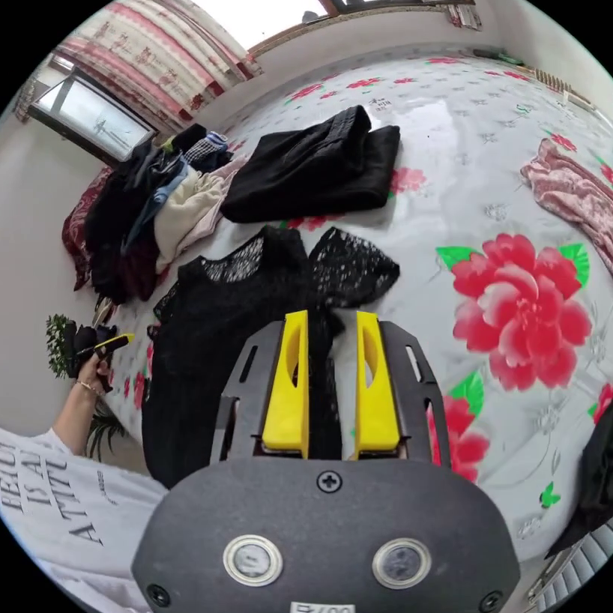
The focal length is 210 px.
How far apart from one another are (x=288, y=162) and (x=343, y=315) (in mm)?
333

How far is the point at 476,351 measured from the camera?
186mm

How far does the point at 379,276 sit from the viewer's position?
10.81 inches

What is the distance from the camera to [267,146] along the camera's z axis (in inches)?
18.49

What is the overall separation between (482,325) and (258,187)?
460 millimetres

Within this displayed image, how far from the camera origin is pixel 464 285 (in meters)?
0.216

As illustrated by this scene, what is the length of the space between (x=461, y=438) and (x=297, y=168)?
1.557 feet

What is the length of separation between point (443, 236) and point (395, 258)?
3.16 inches

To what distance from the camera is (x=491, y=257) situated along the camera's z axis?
20.5cm

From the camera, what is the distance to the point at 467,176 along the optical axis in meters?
0.253

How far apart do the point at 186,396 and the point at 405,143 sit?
70.7 cm

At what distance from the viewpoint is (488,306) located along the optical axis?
0.632 ft

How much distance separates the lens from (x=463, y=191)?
252 mm

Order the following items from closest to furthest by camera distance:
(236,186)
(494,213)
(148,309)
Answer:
1. (494,213)
2. (236,186)
3. (148,309)

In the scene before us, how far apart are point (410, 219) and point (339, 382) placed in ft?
0.863

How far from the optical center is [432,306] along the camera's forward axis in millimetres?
229

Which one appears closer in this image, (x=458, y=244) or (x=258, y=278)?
(x=458, y=244)

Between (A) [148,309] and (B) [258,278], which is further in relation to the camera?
(A) [148,309]

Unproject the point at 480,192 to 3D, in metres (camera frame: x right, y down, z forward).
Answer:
(0.276, -0.189, 0.235)

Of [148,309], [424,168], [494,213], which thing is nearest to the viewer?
[494,213]

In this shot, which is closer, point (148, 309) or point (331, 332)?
point (331, 332)

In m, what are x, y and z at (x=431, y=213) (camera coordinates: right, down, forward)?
(0.189, -0.147, 0.269)

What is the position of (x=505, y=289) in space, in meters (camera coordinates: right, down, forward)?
(0.246, -0.025, 0.186)
